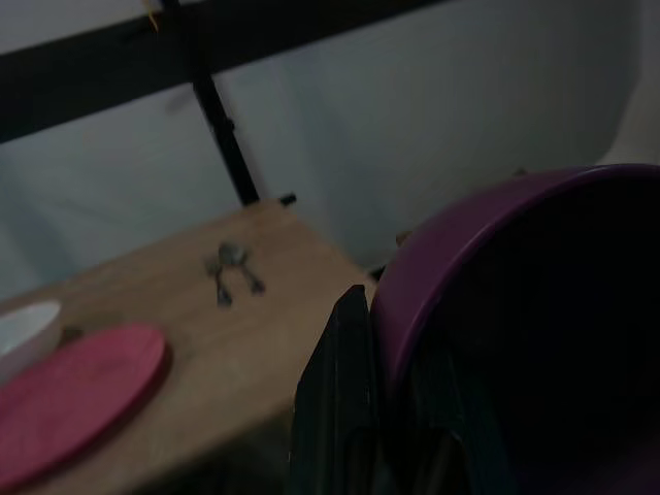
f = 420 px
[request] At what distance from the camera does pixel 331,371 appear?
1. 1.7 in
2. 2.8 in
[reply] 2. 2.8 in
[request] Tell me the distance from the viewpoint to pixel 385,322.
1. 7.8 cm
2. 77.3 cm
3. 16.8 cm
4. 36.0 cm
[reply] 1. 7.8 cm
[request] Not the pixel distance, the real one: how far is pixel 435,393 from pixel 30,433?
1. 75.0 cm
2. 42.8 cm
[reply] 2. 42.8 cm
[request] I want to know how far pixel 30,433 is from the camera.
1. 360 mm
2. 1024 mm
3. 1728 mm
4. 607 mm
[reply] 1. 360 mm
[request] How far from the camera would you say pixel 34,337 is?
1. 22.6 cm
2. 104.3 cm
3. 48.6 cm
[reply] 3. 48.6 cm
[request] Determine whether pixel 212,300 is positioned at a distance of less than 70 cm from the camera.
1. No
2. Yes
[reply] 2. Yes
